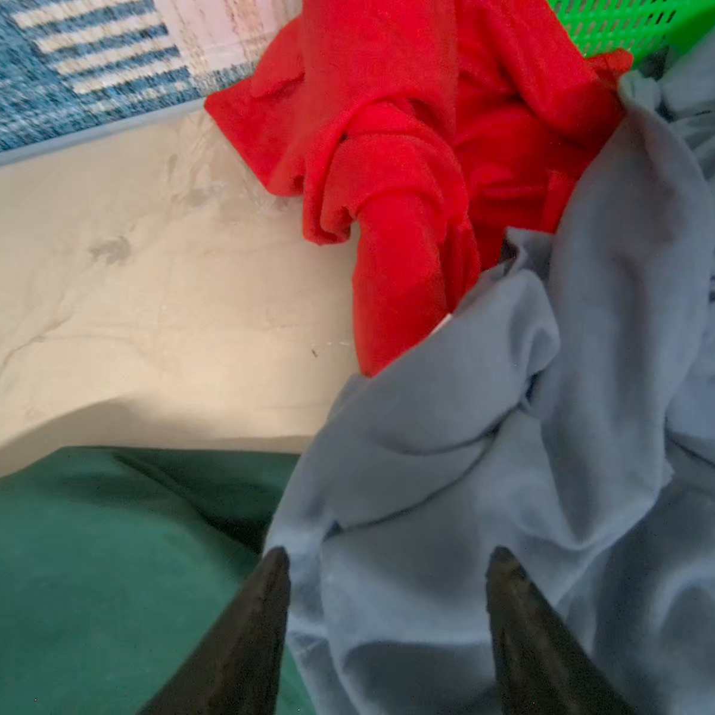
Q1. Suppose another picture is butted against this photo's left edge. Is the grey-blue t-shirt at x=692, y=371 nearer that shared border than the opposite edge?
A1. no

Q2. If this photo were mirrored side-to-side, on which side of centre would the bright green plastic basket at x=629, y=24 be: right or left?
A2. left

